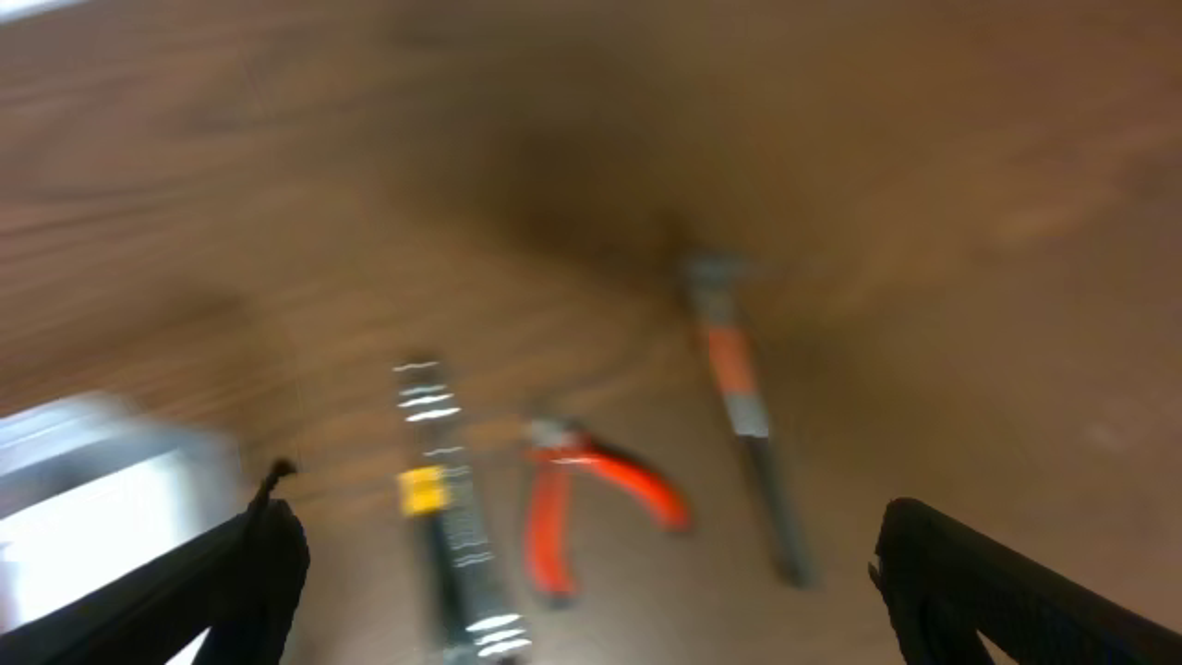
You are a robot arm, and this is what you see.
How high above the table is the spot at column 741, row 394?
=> 0.000 m
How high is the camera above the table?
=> 0.332 m
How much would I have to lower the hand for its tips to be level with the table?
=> 0.232 m
